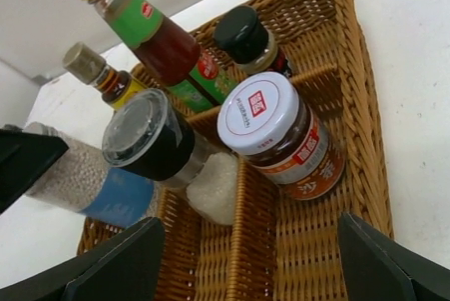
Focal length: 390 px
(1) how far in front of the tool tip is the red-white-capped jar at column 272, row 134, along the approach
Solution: Around 3.9 inches
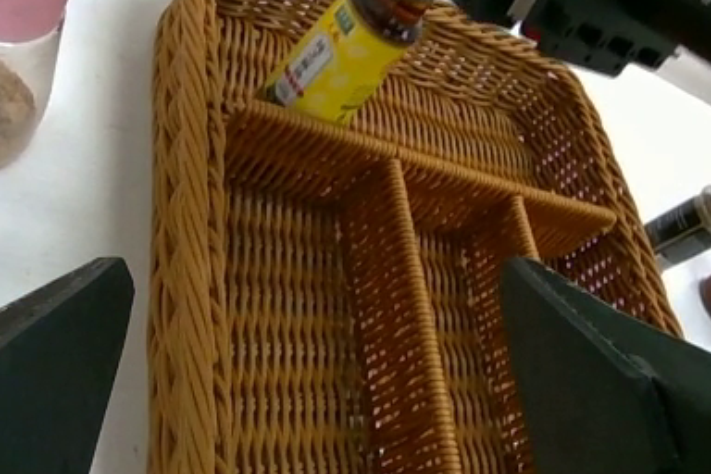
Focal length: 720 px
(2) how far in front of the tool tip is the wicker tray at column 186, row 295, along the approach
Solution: Around 1.8 inches
